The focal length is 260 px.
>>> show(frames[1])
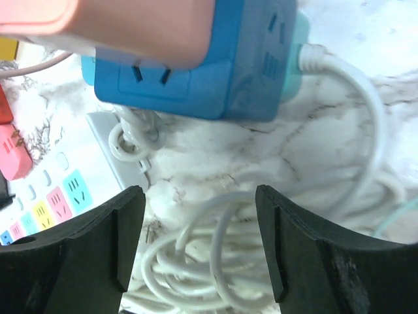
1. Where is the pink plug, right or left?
Left
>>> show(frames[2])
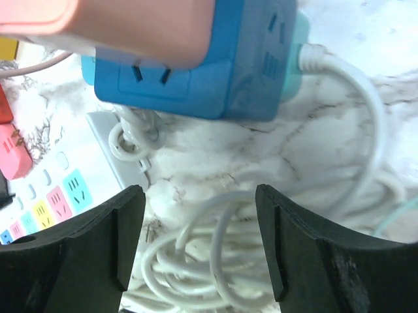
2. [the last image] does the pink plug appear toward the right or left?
Left
